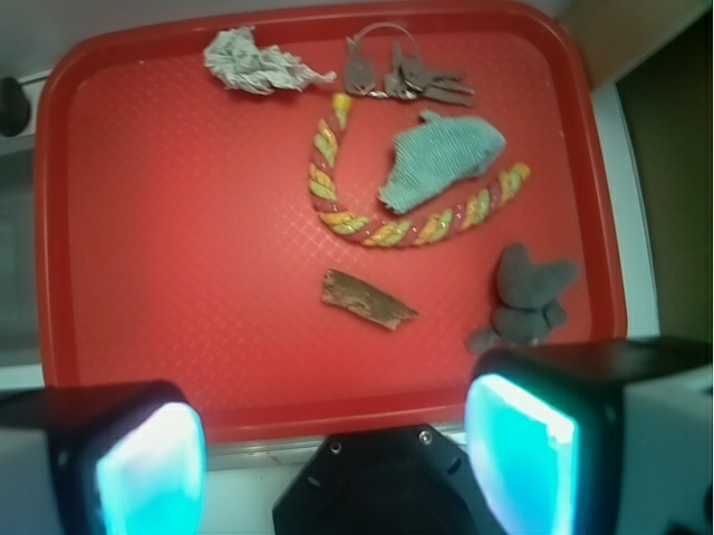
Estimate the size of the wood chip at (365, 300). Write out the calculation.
Real size ≈ 6.3 cm
Edges: (323, 283), (409, 318)
Size in pixels = √((409 − 323)² + (318 − 283)²) = 93 px
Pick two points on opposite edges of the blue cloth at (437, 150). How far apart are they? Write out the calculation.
Real size ≈ 7.2 cm
Edges: (391, 174), (488, 125)
Size in pixels = √((488 − 391)² + (174 − 125)²) = 109 px
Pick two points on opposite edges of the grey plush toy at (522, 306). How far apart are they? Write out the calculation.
Real size ≈ 4.2 cm
Edges: (500, 298), (563, 323)
Size in pixels = √((563 − 500)² + (323 − 298)²) = 68 px
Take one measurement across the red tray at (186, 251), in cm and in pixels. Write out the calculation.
Real size ≈ 40.9 cm
Edges: (37, 244), (609, 196)
Size in pixels = √((609 − 37)² + (244 − 196)²) = 574 px
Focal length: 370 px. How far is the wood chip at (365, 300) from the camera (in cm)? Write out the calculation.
Depth = focal length × real size ÷ size in pixels = 370 × 6.3 ÷ 93 = 25.1 cm
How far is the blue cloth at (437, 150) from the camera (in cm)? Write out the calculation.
Depth = focal length × real size ÷ size in pixels = 370 × 7.2 ÷ 109 = 24.4 cm
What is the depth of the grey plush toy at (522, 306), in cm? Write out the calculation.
Depth = focal length × real size ÷ size in pixels = 370 × 4.2 ÷ 68 = 22.9 cm
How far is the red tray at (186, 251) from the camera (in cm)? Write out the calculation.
Depth = focal length × real size ÷ size in pixels = 370 × 40.9 ÷ 574 = 26.4 cm
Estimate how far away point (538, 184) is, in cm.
26.6
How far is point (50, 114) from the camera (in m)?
0.254
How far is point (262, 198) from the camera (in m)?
0.264
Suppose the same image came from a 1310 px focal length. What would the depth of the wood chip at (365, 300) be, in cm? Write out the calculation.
Depth = focal length × real size ÷ size in pixels = 1310 × 6.3 ÷ 93 = 88.7 cm
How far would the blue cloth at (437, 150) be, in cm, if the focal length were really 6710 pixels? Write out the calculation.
Depth = focal length × real size ÷ size in pixels = 6710 × 7.2 ÷ 109 = 443.2 cm
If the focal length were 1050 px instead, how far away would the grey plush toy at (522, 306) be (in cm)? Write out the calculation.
Depth = focal length × real size ÷ size in pixels = 1050 × 4.2 ÷ 68 = 64.9 cm
